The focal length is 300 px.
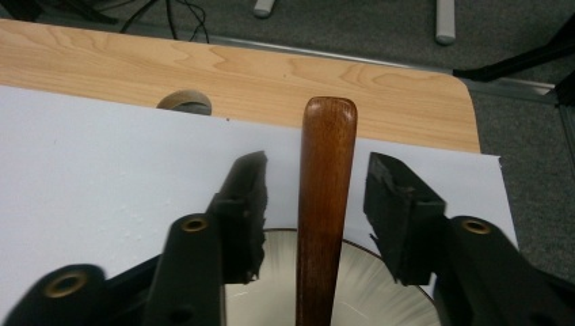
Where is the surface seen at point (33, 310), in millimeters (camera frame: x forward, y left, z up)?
(50, 43, -25)

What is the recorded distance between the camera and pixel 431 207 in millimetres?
71

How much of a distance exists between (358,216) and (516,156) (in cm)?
109.7

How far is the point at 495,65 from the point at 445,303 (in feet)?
4.294

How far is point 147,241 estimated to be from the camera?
0.185 m

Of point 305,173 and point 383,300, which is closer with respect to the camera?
point 305,173

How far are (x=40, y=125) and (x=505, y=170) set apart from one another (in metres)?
1.196

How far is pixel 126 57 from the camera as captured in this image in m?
0.291

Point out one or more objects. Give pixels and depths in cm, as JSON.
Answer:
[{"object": "brown wooden handle", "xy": [327, 204], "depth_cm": 8.0}]

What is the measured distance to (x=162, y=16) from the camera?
1257 millimetres

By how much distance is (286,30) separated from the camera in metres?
1.236

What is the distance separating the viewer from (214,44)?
1.198 metres

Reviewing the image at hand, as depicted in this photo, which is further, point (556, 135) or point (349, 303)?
point (556, 135)

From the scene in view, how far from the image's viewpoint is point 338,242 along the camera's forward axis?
7.9 centimetres

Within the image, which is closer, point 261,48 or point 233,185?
point 233,185

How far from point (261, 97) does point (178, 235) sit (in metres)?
0.217

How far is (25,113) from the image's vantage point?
0.231 meters

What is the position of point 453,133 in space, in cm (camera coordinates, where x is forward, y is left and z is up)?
(25.2, -14.3, 2.5)
